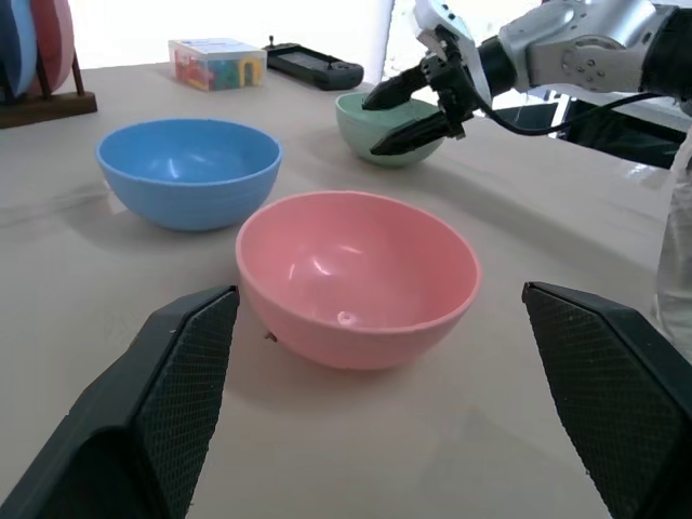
Operator: Tell me the distance between the camera and the green bowl. Roughly is fine. Write numbers in words. Don't guess: give n/a if it isn't shown.
Robot: four hundred thirty-eight millimetres
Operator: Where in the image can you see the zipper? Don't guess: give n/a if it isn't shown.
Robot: n/a
Operator: In terms of distance to the camera, which is greater: the spot at (316, 412) or the spot at (513, 196)?
Robot: the spot at (513, 196)
Operator: Please determine how far apart the spot at (600, 201) and the spot at (360, 302) are. Roughly is fine. Write numbers in words.
Robot: three hundred thirty-two millimetres
